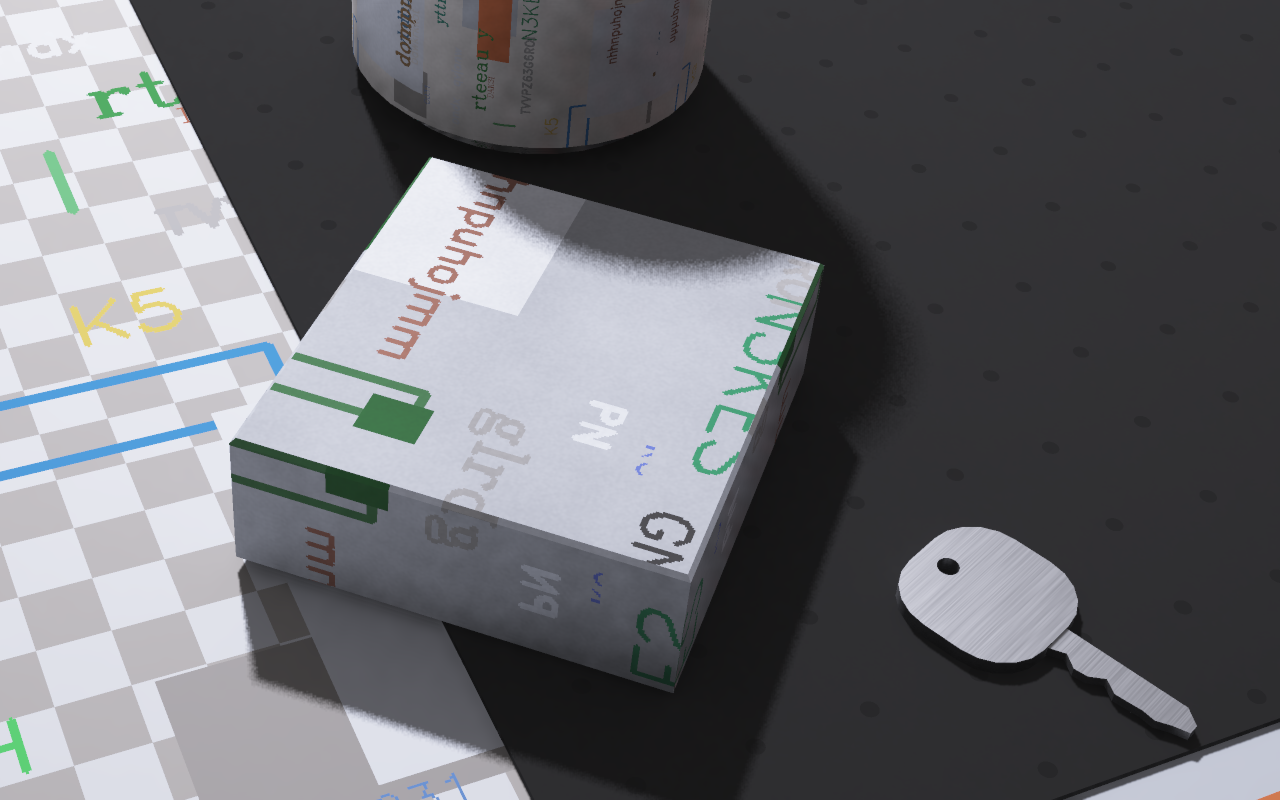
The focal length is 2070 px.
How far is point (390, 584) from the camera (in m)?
0.34
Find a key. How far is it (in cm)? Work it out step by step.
Location: (1016, 618)
Endpoints: (916, 555), (1193, 731)
Size in pixels = √((1193 - 916)² + (731 - 555)²) = 328 px
True size ≈ 5.4 cm
Distance = focal length × true size / size in pixels = 2070 × 5.4 / 328 = 34.1 cm
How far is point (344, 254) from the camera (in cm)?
40.9
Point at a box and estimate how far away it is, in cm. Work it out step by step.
Location: (530, 420)
Endpoints: (302, 339), (758, 482)
Size in pixels = √((758 - 302)² + (482 - 339)²) = 478 px
True size ≈ 8.1 cm
Distance = focal length × true size / size in pixels = 2070 × 8.1 / 478 = 35.1 cm
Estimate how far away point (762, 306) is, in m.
0.36
